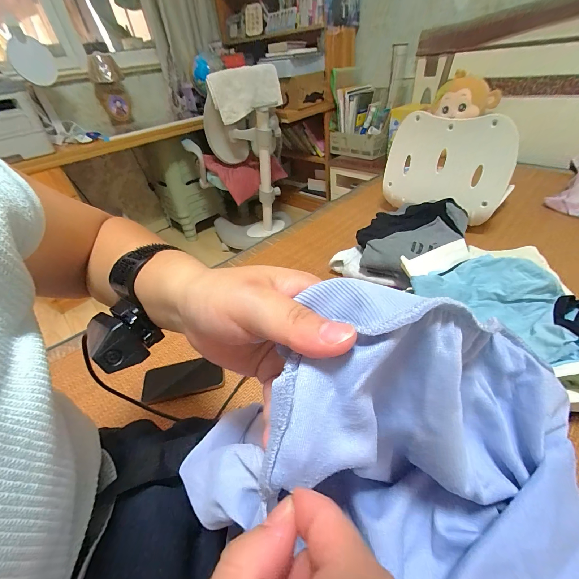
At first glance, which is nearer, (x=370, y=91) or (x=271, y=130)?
(x=271, y=130)

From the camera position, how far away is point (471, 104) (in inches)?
47.55

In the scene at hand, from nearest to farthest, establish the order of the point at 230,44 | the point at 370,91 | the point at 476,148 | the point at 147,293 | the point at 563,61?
the point at 147,293 → the point at 476,148 → the point at 563,61 → the point at 370,91 → the point at 230,44

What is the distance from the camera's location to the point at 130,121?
173.6 cm

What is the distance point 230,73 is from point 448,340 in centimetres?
148.9

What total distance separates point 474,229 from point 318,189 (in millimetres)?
1436

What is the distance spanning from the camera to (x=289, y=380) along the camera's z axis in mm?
129

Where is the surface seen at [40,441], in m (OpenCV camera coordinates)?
(-0.127, 0.078, 0.143)

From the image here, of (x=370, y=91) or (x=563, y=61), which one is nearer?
(x=563, y=61)

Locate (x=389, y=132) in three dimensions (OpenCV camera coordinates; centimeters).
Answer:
(54.6, -85.8, 155.7)

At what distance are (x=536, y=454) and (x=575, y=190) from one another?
1.110 meters

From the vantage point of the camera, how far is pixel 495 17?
3.825 ft

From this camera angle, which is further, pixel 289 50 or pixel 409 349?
pixel 289 50

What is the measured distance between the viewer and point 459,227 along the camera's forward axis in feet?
2.359

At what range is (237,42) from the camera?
1898 mm

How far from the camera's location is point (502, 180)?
0.758 m

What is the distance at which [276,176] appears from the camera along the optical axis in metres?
1.612

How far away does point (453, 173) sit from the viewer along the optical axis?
82.6 cm

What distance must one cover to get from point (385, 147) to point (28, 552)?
72.21 inches

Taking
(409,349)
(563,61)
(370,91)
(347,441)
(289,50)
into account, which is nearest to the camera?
(347,441)

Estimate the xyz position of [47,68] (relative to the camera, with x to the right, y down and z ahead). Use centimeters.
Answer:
(-112.5, -102.1, 130.8)

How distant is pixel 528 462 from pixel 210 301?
0.798 feet

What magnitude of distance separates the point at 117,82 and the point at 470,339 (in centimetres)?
213.8
